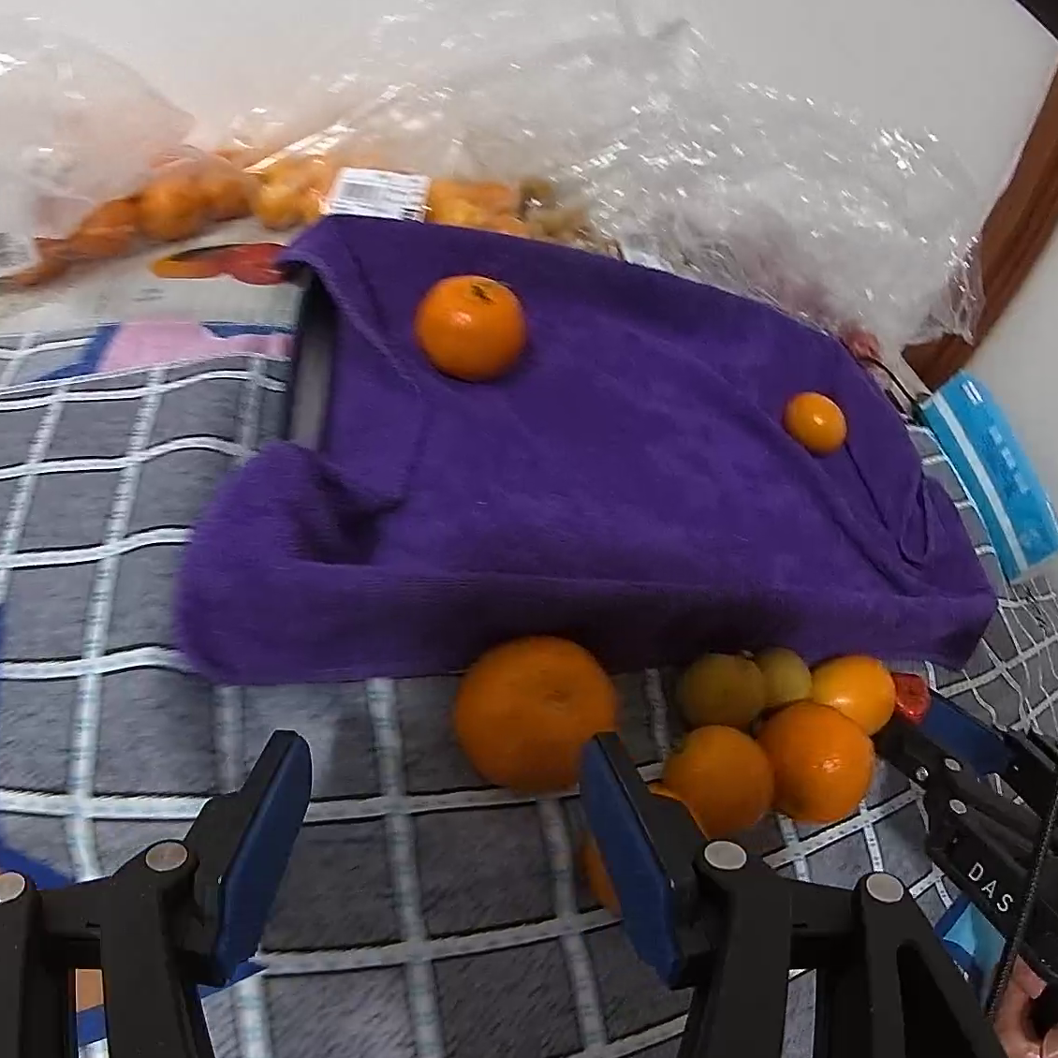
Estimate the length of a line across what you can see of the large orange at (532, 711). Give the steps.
Real size ≈ 3.9 cm
Endpoints: (483, 777), (581, 648)
Size in pixels = √((581 - 483)² + (777 - 648)²) = 162 px
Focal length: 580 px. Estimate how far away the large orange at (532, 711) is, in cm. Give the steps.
Depth = focal length × real size / size in pixels = 580 × 3.9 / 162 = 14.0 cm
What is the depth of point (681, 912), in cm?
6.6
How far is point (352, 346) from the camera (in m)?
0.203
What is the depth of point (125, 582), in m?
0.148
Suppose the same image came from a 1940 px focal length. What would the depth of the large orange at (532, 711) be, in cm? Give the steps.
Depth = focal length × real size / size in pixels = 1940 × 3.9 / 162 = 46.7 cm
